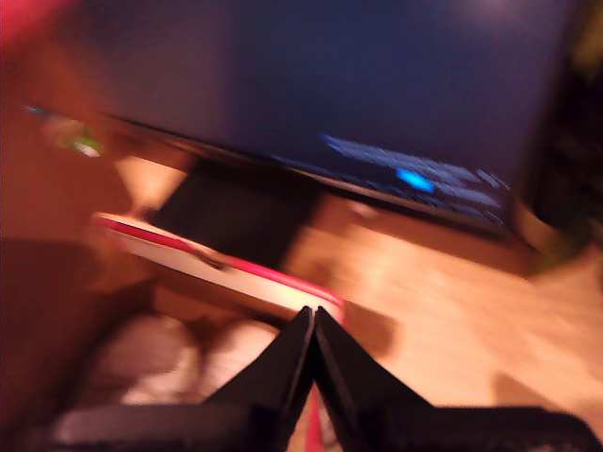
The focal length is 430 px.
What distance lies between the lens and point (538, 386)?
1.121 ft

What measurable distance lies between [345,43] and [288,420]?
0.708ft

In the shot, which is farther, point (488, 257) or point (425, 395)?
point (488, 257)

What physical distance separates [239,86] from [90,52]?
5.95 inches

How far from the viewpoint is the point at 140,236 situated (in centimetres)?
34.9

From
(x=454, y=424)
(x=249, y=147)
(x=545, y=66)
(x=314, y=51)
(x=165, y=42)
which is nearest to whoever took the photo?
(x=454, y=424)

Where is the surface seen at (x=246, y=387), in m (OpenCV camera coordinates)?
(-0.011, 0.032, 0.085)

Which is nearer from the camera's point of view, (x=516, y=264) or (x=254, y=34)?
(x=254, y=34)

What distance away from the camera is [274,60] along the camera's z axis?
0.278m

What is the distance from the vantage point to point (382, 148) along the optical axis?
11.33 inches

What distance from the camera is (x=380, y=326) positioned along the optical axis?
39.1cm

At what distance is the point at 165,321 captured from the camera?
38.0 centimetres

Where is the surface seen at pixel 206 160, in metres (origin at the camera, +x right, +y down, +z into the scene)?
(-0.121, -0.084, 0.551)

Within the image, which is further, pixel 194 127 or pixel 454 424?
pixel 194 127

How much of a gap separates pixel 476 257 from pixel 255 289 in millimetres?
222

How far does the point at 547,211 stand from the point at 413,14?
0.237m

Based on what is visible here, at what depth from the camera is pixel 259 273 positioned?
0.310 meters

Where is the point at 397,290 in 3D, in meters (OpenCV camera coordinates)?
(0.091, 0.062, 0.409)

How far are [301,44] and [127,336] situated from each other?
0.892ft

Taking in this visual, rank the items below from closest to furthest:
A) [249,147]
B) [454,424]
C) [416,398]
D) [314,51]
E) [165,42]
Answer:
[454,424], [416,398], [314,51], [165,42], [249,147]

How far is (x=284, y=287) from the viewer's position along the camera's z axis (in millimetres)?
308

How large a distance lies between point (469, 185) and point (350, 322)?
17.9 centimetres

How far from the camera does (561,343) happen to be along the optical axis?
0.358 m
